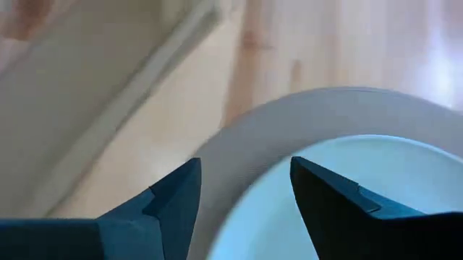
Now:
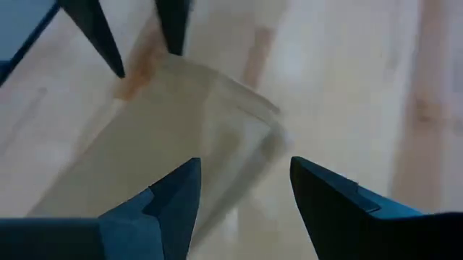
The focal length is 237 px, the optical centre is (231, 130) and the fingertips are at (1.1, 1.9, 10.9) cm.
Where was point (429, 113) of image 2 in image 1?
[252, 41]
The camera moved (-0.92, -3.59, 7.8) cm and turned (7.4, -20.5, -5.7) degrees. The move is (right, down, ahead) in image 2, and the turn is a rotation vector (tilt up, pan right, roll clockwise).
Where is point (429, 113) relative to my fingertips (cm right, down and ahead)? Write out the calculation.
Match in image 1: (252, 41)
Lens distortion: small
With the camera's turn undone = (252, 41) rotated by (-7.4, 20.5, 5.7) degrees = (350, 74)
Disparity in x = 350 − 429 = -79 px
Pixels from centre = 350 − 231 = 119 px
Depth = (focal length × move right − pixels from centre × move ahead) / disparity = (237 × (-0.92) − 119 × 7.8) / (-79) = (-218.04 − 928.2) / (-79) = -1146.24 / (-79) = 14.5 cm
Right of the camera ≈ 12.3 cm
Down from the camera ≈ -1.1 cm
From the fingertips = (right, down, depth) − fingertips = (12.3, -1.1, 14.5) − (1.1, 1.9, 10.9) = (11.2, -3.0, 3.6) cm
Between the fingers? no
